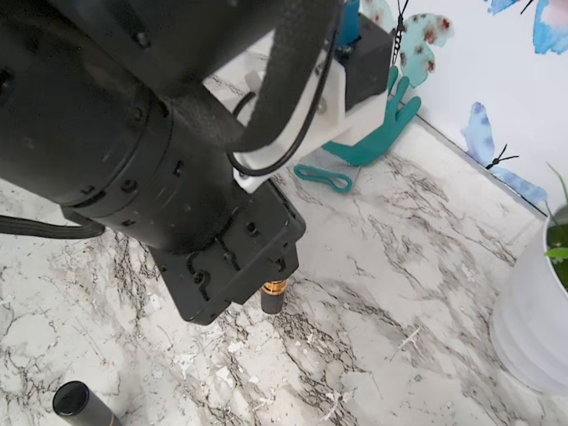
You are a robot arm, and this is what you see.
Prompt: Which sits further from the lens, pixel (520, 330) or pixel (87, 3)? Answer in JSON.
Response: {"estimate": "pixel (520, 330)"}

Prompt: camera to pixel (521, 81) distance pls
Answer in inches. Answer in JSON.
Response: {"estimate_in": 18.0}

Prompt: Is distance camera to pixel (169, 199) smaller than 4 inches? Answer in JSON.
Response: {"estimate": false}

Prompt: State how much farther from the camera pixel (562, 80) is than pixel (456, 418). Answer in inches. Answer in JSON.
Response: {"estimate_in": 4.9}

Prompt: distance from camera to pixel (292, 58)? Answer in inches. Answer in JSON.
Response: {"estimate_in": 3.8}

